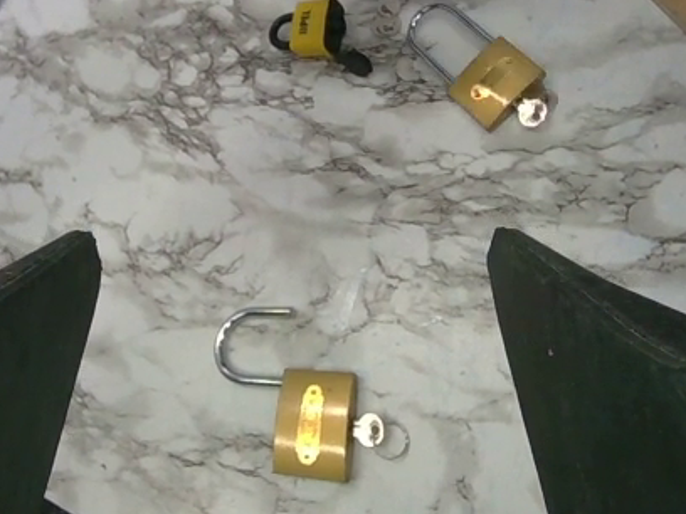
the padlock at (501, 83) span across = 57 mm
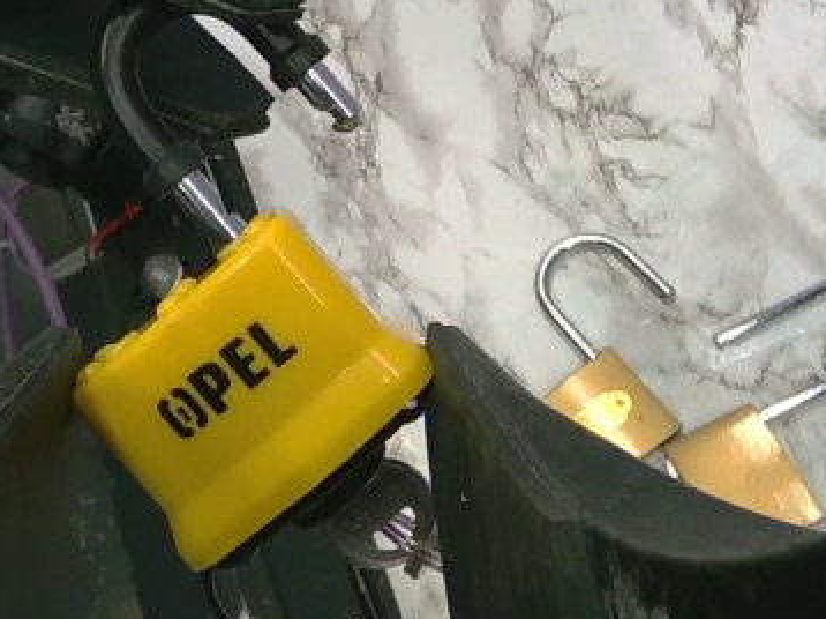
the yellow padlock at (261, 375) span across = 41 mm
